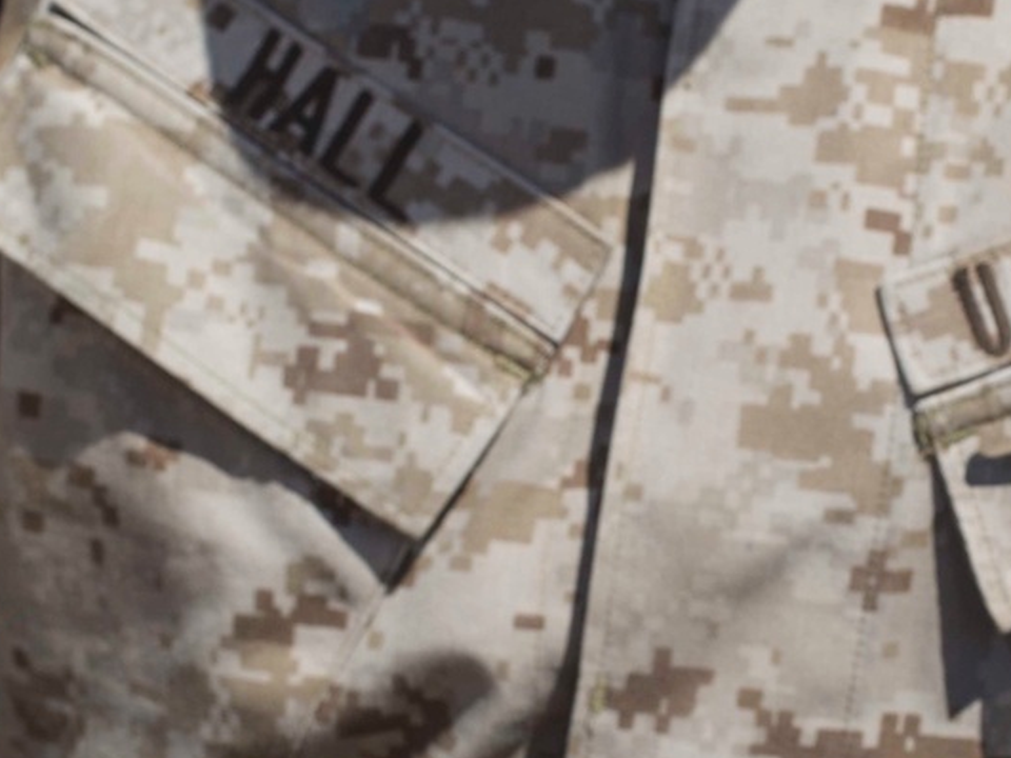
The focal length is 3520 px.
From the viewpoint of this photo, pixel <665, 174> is 26.5 in away.
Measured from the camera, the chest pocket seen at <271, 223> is 26.9 in away.
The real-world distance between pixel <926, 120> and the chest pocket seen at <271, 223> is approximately 5.0 in.
